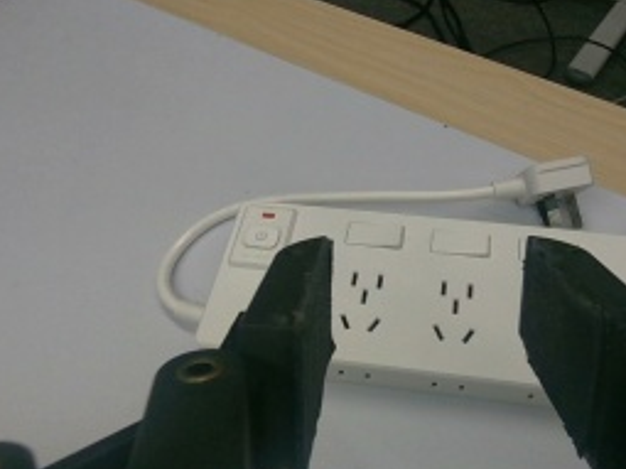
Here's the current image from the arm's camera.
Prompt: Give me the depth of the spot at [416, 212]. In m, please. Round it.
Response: Approximately 0.31m.

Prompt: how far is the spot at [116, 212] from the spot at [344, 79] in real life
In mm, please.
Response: Roughly 193mm in a straight line.

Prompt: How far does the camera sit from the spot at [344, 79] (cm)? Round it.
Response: Around 42cm.

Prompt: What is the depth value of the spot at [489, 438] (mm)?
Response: Roughly 234mm.

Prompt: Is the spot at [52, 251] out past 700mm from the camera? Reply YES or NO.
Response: NO

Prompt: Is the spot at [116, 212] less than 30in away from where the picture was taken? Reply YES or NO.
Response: YES

